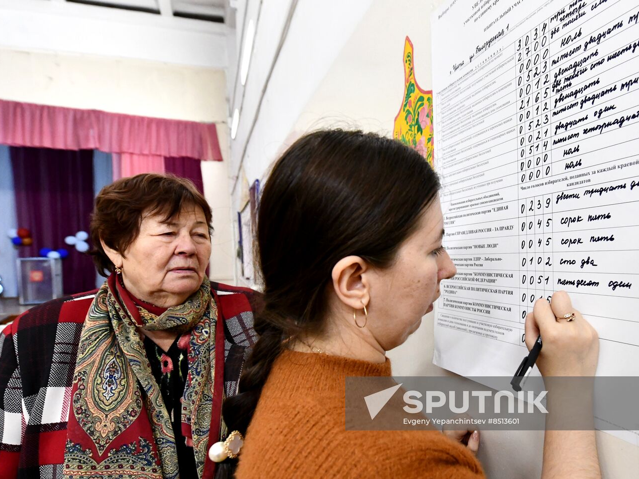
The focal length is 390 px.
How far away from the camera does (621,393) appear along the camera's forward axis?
1.65 ft

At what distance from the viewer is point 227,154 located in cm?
558

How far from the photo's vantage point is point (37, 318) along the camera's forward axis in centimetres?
125

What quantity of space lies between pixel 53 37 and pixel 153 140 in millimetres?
1637

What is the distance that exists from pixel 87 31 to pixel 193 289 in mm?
5165

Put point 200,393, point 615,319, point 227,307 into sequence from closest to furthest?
1. point 615,319
2. point 200,393
3. point 227,307

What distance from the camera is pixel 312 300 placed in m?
0.63

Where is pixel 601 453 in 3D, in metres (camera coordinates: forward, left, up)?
(0.54, -0.38, -0.29)

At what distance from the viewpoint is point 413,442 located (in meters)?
0.50

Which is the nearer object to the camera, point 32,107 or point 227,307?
point 227,307

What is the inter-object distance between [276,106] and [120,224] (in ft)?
3.97

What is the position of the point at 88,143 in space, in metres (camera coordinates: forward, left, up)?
(4.97, 2.91, 1.21)

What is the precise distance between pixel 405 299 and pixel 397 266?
58 millimetres

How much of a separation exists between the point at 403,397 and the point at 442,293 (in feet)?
0.97

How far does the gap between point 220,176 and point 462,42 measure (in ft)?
17.0

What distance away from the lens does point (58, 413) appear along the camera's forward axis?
3.87 feet

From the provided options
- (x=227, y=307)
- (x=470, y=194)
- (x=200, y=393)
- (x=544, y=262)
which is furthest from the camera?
(x=227, y=307)

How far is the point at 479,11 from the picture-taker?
718 millimetres

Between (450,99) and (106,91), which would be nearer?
(450,99)

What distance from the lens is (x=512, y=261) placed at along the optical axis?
0.67 m

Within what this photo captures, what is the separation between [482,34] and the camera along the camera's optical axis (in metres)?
0.72

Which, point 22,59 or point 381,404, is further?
point 22,59

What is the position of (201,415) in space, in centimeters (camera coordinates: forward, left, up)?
(118, 35, -53)
